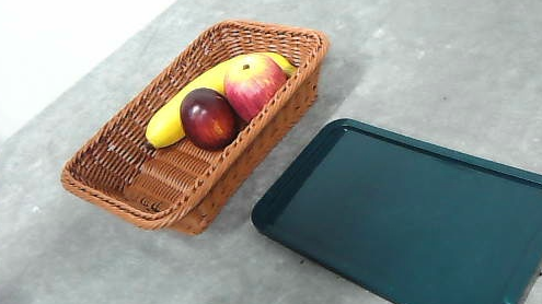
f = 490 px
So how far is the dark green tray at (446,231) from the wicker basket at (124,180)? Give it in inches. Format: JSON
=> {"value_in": 14.7}
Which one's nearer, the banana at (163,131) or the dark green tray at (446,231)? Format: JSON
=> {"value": "dark green tray"}
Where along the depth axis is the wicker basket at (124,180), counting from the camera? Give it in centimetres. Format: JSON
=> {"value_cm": 57.1}
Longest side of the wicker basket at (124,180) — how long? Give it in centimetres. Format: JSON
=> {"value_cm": 28.8}
